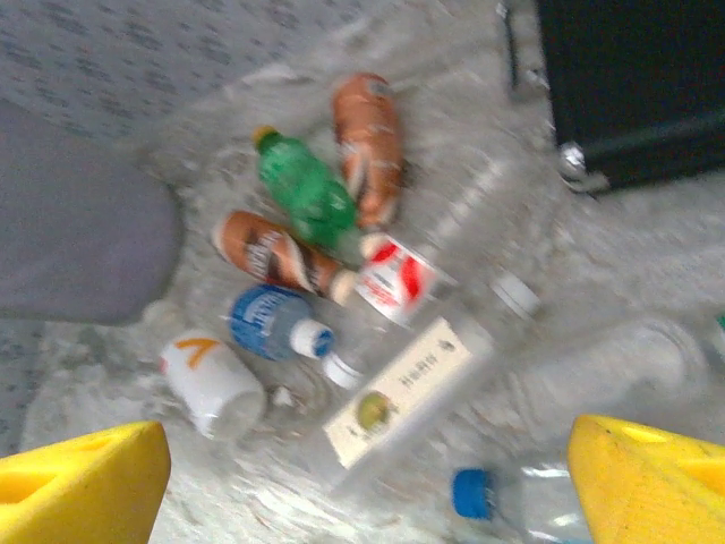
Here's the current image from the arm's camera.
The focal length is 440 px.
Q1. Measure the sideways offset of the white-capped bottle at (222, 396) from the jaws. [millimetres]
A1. left: 123 millimetres

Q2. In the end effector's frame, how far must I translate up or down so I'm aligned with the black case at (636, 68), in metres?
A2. up: 0.071 metres

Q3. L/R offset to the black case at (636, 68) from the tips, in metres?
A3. right: 0.164 metres

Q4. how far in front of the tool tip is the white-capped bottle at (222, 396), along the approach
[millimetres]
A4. 233 millimetres

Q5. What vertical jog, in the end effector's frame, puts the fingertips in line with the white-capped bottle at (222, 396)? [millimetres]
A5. down: 189 millimetres

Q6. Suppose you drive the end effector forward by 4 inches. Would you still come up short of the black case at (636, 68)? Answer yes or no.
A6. yes

